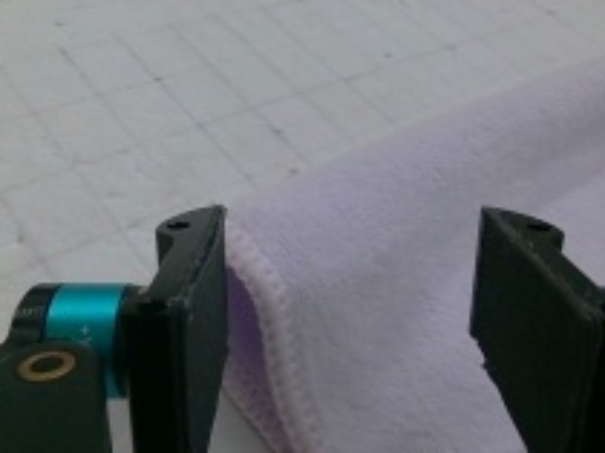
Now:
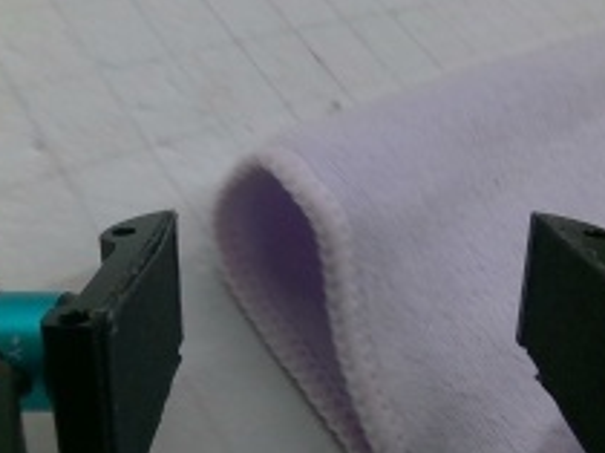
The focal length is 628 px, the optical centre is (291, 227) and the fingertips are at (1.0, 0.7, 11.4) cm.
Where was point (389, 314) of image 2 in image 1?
[332, 369]
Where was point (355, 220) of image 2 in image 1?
[294, 290]
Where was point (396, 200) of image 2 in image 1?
[341, 265]
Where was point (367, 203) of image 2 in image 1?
[308, 272]
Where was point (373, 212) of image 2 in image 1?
[314, 280]
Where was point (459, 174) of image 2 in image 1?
[419, 224]
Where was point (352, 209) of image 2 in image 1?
[293, 279]
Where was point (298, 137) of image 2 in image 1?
[247, 210]
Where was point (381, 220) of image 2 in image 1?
[323, 287]
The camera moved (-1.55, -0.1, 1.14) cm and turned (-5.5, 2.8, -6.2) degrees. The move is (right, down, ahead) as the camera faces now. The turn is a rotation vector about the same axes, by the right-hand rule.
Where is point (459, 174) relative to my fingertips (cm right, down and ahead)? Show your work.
In image 1: (419, 224)
Lens distortion: small
Without the rotation = (419, 224) rotated by (5.5, -2.8, 6.2) degrees = (391, 176)
Parallax in x = 391 - 459 = -68 px
Pixels from centre = 391 - 291 = 100 px
Depth = (focal length · move right - pixels from centre · move ahead) / parallax = (628 · (-1.55) - 100 · 1.14) / (-68) = (-973.4 - 114) / (-68) = -1087.4 / (-68) = 16.0 cm
Right of the camera = (x - centre x) · depth / focal length = (459 - 291) · 16.0 / 628 = 4.3 cm
Down from the camera = (y - centre y) · depth / focal length = (174 - 227) · 16.0 / 628 = -1.4 cm
Offset = (right, down, depth) - fingertips = (4.3, -1.4, 16.0) - (1.0, 0.7, 11.4) = (3.3, -2.1, 4.6) cm
Between the fingers? no
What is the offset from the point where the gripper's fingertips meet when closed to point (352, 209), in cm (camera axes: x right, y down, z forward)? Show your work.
In image 1: (293, 279)
Lens distortion: small
Without the rotation = (293, 279) rotated by (5.5, -2.8, 6.2) degrees = (260, 217)
Parallax in x = 260 - 352 = -92 px
Pixels from centre = 260 - 291 = -31 px
Depth = (focal length · move right - pixels from centre · move ahead) / parallax = (628 · (-1.55) - (-31) · 1.14) / (-92) = (-973.4 - (-35.34)) / (-92) = -938.06 / (-92) = 10.2 cm
Right of the camera = (x - centre x) · depth / focal length = (352 - 291) · 10.2 / 628 = 1.0 cm
Down from the camera = (y - centre y) · depth / focal length = (209 - 227) · 10.2 / 628 = -0.3 cm
Offset = (right, down, depth) - fingertips = (1.0, -0.3, 10.2) - (1.0, 0.7, 11.4) = (0.0, -1.0, -1.2) cm
Between the fingers? maybe
